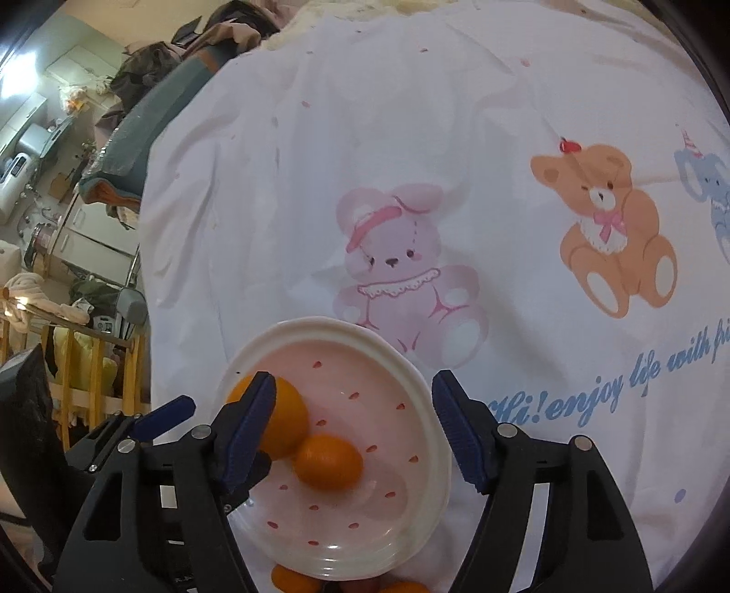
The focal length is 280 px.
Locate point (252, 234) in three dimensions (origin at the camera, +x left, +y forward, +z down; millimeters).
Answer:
(103, 266, -70)

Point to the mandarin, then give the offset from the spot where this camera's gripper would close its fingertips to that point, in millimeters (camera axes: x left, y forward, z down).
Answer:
(328,461), offset (18, 34, 67)

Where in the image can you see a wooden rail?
[82,383]

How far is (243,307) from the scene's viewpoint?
24.5 cm

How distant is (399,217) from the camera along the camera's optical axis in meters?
0.202

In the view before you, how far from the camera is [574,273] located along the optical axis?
0.129 m

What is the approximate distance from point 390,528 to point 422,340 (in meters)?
0.131

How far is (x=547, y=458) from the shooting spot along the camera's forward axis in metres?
0.063

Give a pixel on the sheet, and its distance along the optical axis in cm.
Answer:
[410, 136], 21.6 cm

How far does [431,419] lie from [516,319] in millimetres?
75

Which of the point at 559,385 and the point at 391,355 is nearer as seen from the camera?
the point at 559,385

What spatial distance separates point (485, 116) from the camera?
18.3 cm

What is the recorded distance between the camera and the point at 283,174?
23.9 centimetres

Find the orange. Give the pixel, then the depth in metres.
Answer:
(289, 420), 0.170 metres

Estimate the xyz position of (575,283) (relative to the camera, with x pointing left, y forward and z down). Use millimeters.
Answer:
(-130, 127, -12)

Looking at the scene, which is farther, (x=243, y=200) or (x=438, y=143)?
(x=243, y=200)

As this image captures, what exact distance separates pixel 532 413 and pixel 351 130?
29.0 cm

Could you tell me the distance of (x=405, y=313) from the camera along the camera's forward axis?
184 millimetres

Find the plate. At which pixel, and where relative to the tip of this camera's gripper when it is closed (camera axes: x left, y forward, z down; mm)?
(410, 524), offset (-34, 2, 99)

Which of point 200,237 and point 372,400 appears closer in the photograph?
point 372,400

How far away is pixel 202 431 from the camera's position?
3.01 inches

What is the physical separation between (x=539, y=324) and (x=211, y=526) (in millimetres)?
168
